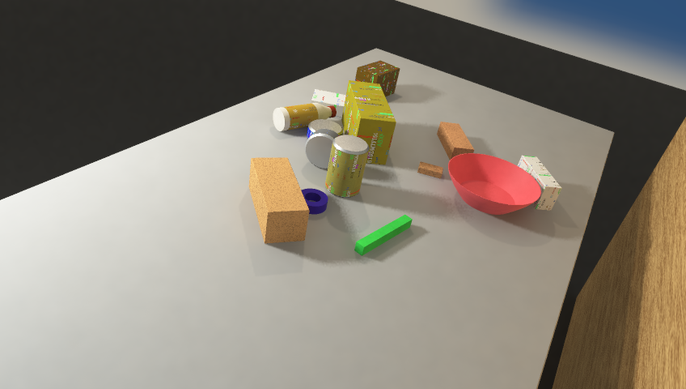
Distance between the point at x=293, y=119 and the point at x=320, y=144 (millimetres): 162 mm
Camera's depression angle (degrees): 33°
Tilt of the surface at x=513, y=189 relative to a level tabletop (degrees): 49°
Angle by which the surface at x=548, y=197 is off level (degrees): 90°
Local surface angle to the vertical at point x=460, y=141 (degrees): 90°
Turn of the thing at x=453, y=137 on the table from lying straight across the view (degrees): 85°
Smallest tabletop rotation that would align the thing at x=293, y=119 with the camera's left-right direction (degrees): 36°
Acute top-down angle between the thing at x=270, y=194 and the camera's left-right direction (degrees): 72°
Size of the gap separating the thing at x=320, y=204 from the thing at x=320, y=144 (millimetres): 106 mm
